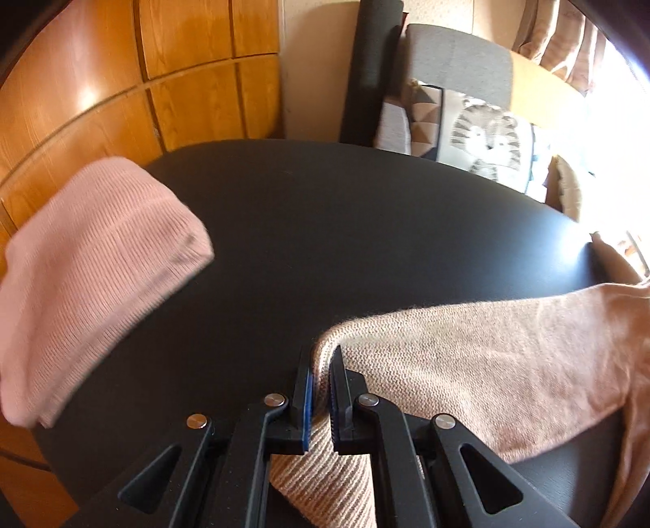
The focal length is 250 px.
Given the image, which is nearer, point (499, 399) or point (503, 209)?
point (499, 399)

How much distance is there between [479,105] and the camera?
485mm

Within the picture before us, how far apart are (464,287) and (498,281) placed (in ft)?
0.134

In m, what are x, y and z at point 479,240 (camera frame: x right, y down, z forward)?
(0.161, -0.044, 0.213)

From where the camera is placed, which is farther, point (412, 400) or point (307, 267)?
point (307, 267)

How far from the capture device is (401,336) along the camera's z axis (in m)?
0.139

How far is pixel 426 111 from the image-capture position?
54.6cm

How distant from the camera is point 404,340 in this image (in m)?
0.137

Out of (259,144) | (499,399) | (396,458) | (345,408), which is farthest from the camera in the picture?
(259,144)

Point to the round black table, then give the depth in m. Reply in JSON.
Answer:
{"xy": [325, 227], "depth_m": 0.221}

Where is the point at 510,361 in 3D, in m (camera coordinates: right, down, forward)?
(0.128, 0.052, 0.126)

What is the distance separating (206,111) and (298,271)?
690 millimetres

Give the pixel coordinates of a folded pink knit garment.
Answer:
(89,267)

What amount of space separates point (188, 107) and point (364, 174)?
564mm

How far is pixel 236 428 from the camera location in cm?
6.2

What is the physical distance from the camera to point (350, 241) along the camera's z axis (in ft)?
0.690

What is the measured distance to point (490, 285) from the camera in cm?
17.7

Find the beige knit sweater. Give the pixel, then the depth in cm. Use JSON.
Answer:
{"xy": [466, 365], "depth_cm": 12.7}

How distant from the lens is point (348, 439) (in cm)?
6.6

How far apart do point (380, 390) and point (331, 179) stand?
0.234 metres
